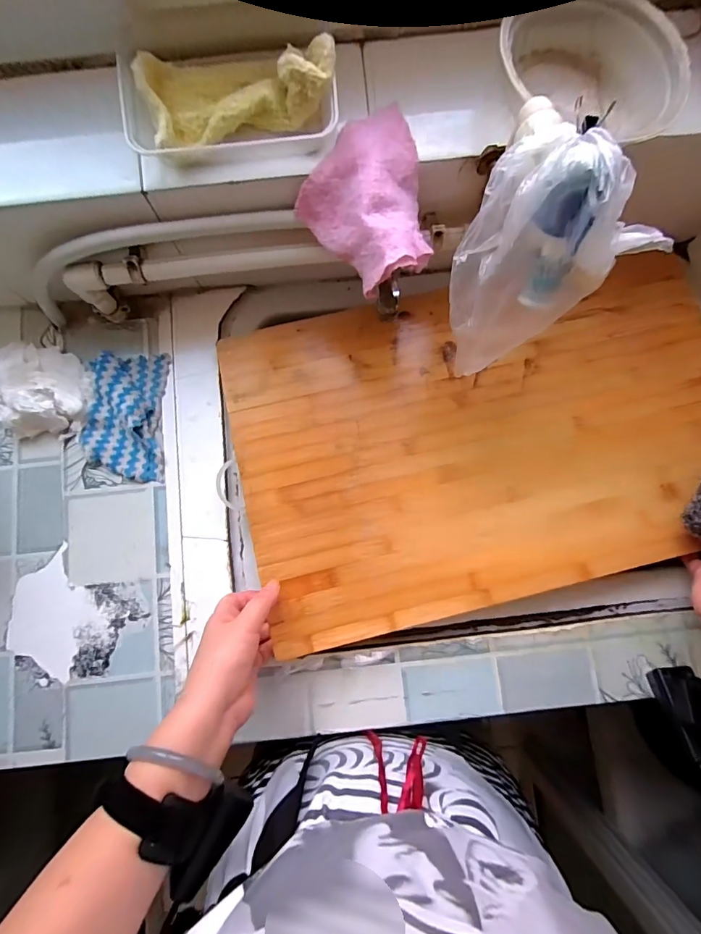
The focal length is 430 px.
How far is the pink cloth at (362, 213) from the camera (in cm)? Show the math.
Edges: (345, 125), (426, 266)
Physical span ≈ 13.9 cm
Span in the image = √((426 - 345)² + (266 - 125)²) = 163 px
Distance = focal length × physical span / span in the image = 430 × 13.9 / 163 = 36.7 cm
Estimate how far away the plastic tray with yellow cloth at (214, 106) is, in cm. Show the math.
Edges: (121, 114), (337, 92)
Physical span ≈ 17.4 cm
Span in the image = √((337 - 121)² + (114 - 92)²) = 217 px
Distance = focal length × physical span / span in the image = 430 × 17.4 / 217 = 34.5 cm
